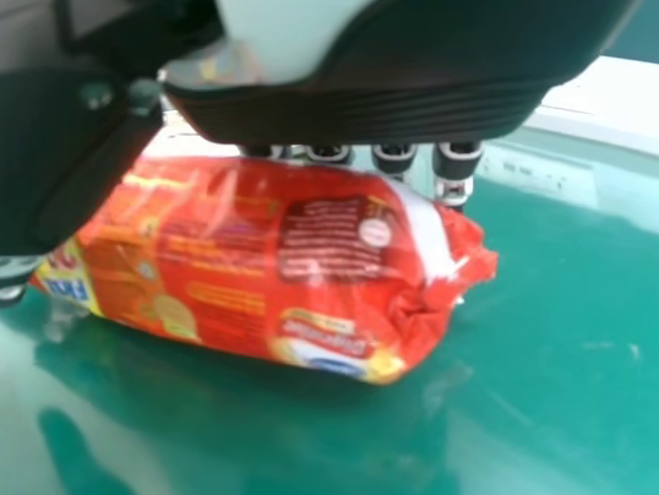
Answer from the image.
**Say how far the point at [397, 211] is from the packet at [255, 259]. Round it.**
Around 4 cm

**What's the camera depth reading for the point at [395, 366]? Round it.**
Around 11 cm

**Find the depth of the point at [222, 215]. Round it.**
Around 12 cm

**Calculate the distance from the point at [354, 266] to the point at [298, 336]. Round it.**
Around 2 cm

